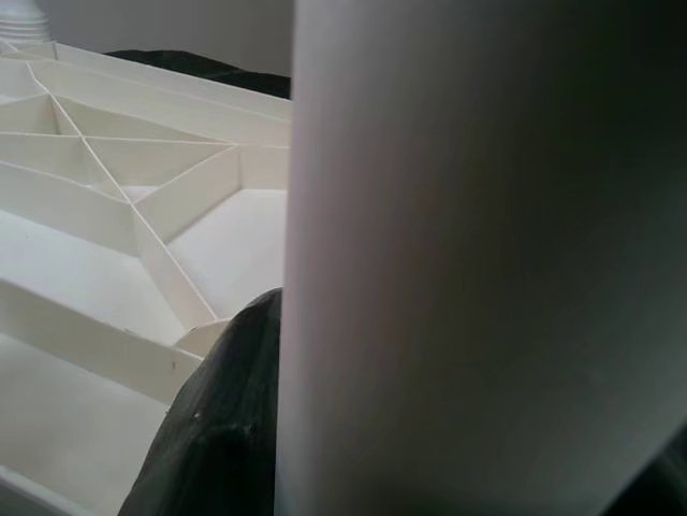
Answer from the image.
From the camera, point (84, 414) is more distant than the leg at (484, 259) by 8.3cm.
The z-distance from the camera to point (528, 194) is 4.7cm.
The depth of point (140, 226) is 20.0cm.
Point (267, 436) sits 6.1cm from the camera.
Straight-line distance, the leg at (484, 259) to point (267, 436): 3.9cm.
